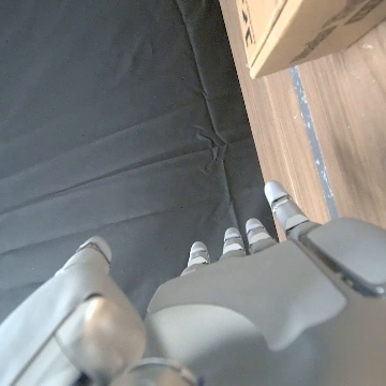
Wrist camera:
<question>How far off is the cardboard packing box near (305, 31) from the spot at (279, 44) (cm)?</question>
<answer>1.2 cm</answer>
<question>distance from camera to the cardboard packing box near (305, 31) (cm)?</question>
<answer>11.8 cm</answer>
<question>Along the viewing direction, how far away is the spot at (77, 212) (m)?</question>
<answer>0.552 m</answer>
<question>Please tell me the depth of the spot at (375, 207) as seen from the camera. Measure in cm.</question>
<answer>17.8 cm</answer>
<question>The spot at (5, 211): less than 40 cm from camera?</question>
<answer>no</answer>
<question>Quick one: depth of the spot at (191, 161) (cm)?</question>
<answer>54.1 cm</answer>
